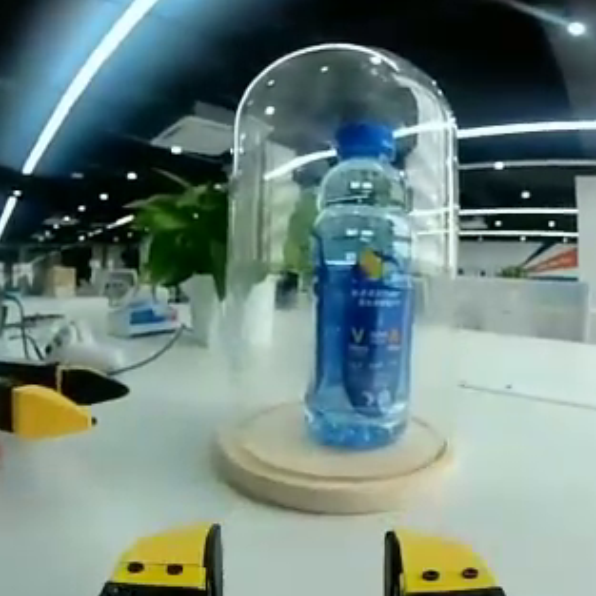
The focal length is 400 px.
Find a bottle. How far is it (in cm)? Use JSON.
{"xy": [358, 389], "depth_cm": 24.0}
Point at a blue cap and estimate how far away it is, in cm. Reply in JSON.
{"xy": [358, 141], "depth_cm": 23.3}
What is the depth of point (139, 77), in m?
2.83
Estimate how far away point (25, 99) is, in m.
2.65
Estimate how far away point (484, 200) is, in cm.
462.1
